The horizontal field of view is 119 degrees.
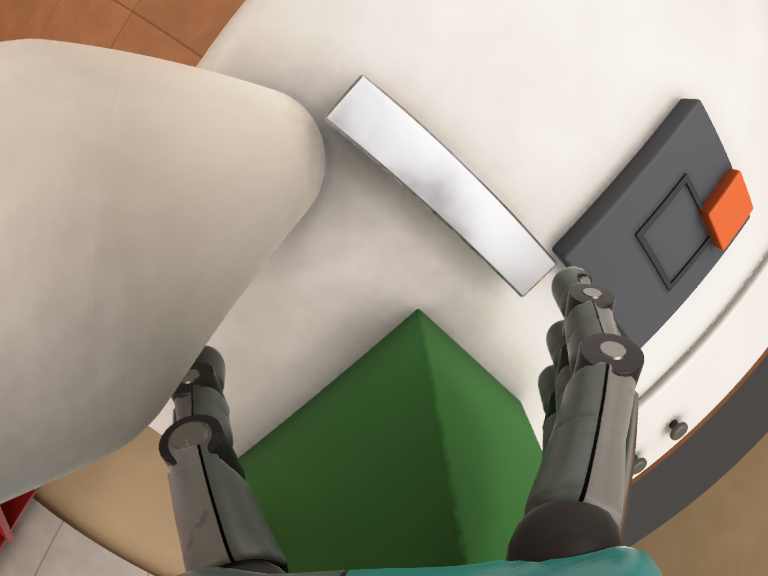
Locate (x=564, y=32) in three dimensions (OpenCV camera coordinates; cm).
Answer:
(11.1, -15.7, 17.1)

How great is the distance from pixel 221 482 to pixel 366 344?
19.6 centimetres

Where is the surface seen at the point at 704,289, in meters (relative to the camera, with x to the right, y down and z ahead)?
(0.290, 0.001, 0.246)

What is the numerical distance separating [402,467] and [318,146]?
6.26 inches

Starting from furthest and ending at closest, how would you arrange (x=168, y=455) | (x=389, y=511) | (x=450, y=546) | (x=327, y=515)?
(x=327, y=515) → (x=389, y=511) → (x=450, y=546) → (x=168, y=455)

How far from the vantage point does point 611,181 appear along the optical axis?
0.21 metres

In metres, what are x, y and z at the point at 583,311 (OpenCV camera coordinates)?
(0.050, 0.006, 0.083)

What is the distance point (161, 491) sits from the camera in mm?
859

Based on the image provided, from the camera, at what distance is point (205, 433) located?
76mm

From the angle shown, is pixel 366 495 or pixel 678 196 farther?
pixel 678 196

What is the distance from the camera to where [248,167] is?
81 mm

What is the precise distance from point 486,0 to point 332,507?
28.9cm

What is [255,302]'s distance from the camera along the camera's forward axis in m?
0.24

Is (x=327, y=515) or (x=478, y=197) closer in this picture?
(x=327, y=515)

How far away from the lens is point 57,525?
1.716ft

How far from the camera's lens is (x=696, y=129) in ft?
0.56

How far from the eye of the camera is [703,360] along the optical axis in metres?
0.27

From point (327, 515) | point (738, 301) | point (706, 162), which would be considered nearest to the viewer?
point (327, 515)

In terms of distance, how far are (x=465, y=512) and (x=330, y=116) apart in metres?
0.18

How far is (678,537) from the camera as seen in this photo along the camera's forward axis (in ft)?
6.60

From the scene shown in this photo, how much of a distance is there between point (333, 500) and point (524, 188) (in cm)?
20.9

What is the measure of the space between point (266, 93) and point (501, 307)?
198 millimetres

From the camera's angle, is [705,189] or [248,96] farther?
[705,189]
